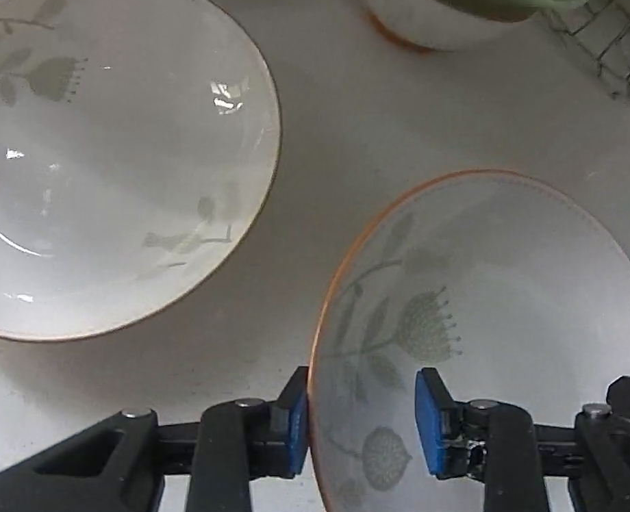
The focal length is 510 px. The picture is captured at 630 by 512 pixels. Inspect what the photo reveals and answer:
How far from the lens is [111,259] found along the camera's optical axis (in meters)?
0.206

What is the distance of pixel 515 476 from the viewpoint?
0.071m

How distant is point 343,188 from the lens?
0.823ft

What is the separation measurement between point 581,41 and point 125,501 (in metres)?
0.454

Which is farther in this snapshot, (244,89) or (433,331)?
(244,89)

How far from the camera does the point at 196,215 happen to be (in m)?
0.224

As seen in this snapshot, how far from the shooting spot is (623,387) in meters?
0.197

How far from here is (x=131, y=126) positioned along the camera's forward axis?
0.232m

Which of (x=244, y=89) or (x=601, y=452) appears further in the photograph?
(x=244, y=89)

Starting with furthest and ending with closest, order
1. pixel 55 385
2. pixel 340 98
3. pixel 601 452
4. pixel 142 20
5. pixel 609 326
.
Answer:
pixel 340 98 → pixel 142 20 → pixel 609 326 → pixel 55 385 → pixel 601 452

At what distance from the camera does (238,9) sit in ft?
0.909

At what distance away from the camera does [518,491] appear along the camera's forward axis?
6.6 centimetres

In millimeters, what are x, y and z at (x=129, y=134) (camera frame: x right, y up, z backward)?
(-88, 57, -230)

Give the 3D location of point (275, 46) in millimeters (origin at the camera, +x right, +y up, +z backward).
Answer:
(-24, 117, -274)

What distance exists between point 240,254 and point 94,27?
0.144 m

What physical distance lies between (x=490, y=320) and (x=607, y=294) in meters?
0.059

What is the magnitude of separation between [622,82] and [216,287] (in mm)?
376

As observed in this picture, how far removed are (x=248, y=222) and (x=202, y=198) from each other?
0.168ft

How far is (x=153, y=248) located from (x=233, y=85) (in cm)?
8.3

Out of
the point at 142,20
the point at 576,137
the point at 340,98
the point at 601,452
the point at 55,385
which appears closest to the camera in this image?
the point at 601,452

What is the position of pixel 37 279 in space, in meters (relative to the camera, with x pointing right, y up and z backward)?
(-0.115, -0.009, -0.192)

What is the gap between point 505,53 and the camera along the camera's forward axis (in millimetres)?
332

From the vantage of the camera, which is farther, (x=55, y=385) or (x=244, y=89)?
(x=244, y=89)
